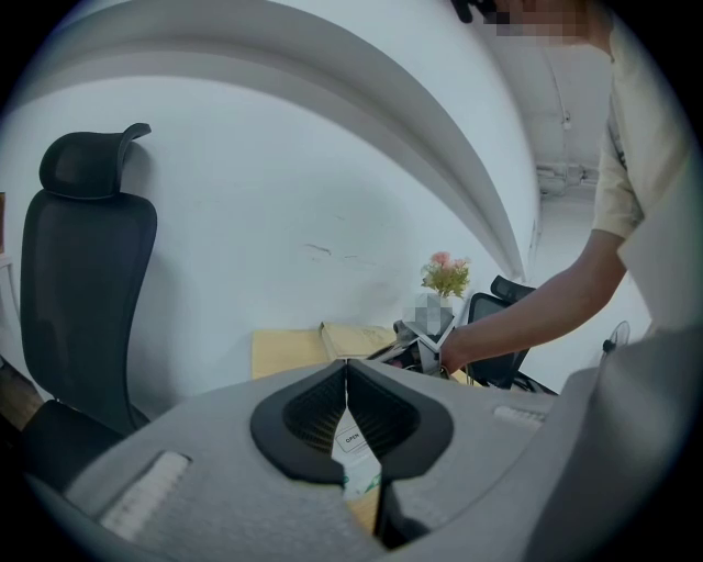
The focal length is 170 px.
[request] What's the distance from my viewpoint to the spot at (330, 166) in mm?
[reply] 392 millimeters
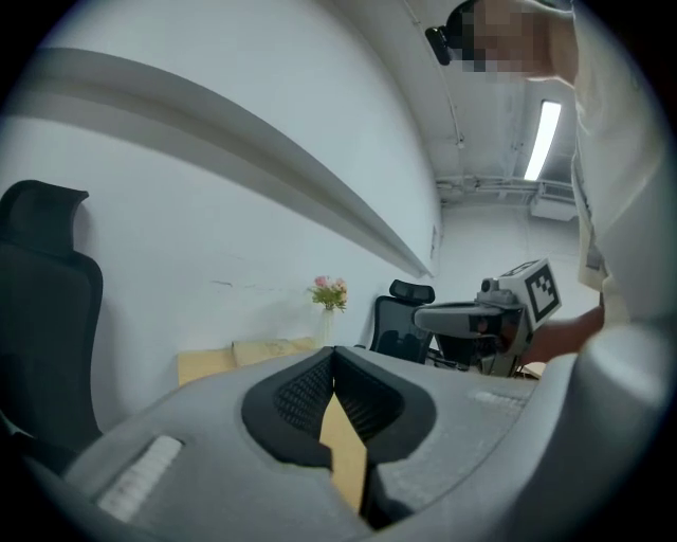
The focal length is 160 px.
[request] What's the distance from my viewpoint to the spot at (440, 248) in mm?
[reply] 3087 millimeters
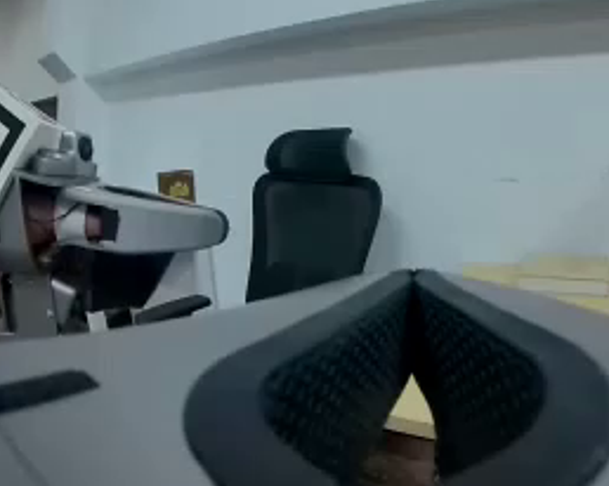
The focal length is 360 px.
[request] What's the distance from my viewpoint to the spot at (494, 46) in mm?
[reply] 803 millimeters
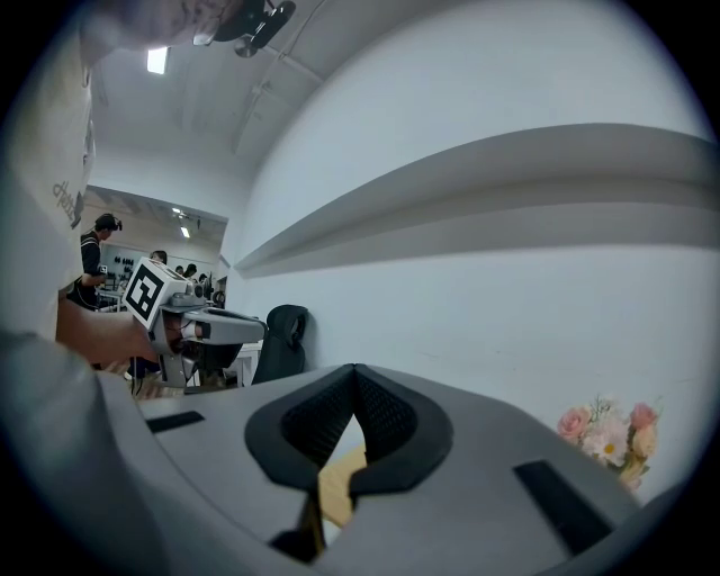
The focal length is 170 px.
[request] What's the distance from my viewpoint to the spot at (478, 314) in mm?
[reply] 329 millimeters
